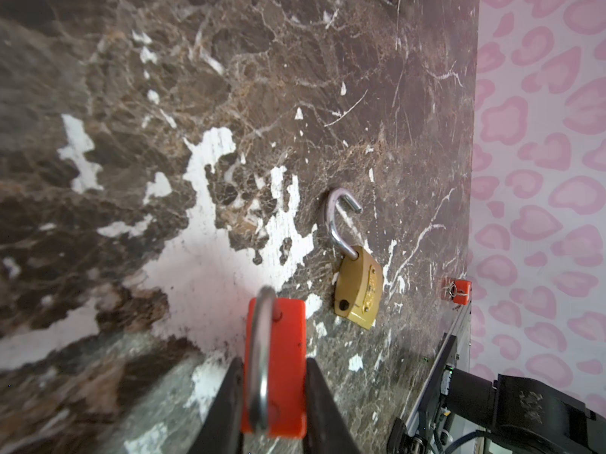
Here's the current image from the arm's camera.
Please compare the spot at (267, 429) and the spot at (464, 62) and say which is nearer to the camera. the spot at (267, 429)
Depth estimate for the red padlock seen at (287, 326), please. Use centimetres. 8.9 centimeters
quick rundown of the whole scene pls A brass-coloured padlock with its shackle open lies on a dark brown marble-look surface with white patches. In front of it, black gripper fingers hold a red padlock with a silver shackle. On the right there's a pink heart-patterned surface, some black equipment and a small red object near the edge.
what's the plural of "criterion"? The plural of "criterion" is "criteria".
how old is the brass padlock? can't tell from the photo
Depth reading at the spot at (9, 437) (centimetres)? 5.9 centimeters
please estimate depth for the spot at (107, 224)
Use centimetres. 7.4 centimeters
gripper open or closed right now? It's closed around a red padlock.
